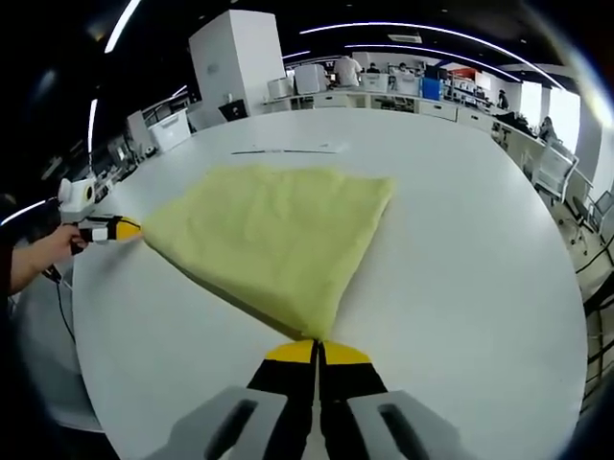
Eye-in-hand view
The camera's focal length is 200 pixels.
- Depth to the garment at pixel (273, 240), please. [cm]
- Approximately 19.5 centimetres
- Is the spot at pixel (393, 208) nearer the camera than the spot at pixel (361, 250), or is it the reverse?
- The spot at pixel (361, 250)
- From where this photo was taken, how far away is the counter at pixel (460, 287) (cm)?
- Approximately 13.3 centimetres
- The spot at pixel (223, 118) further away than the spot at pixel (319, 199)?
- Yep
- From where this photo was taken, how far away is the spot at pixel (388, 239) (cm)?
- Approximately 18.1 centimetres
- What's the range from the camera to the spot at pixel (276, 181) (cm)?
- Approximately 27.8 centimetres
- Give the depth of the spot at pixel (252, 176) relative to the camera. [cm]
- Approximately 30.7 centimetres
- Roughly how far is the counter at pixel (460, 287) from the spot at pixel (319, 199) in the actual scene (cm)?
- Approximately 17.4 centimetres
